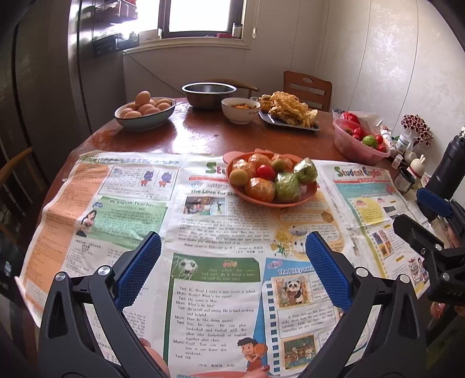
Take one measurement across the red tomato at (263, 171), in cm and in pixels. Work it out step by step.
Real size ≈ 3.2 cm
Edge pixels: (256, 169), (276, 175)
Size in pixels = √((276 − 256)² + (175 − 169)²) = 21 px
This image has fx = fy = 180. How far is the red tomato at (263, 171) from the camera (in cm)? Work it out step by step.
Depth = focal length × real size / size in pixels = 180 × 3.2 / 21 = 27.4 cm
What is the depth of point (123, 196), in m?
0.257
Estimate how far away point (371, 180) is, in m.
0.357
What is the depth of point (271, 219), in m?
0.257
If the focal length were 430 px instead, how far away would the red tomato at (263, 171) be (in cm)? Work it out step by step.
Depth = focal length × real size / size in pixels = 430 × 3.2 / 21 = 65.5 cm
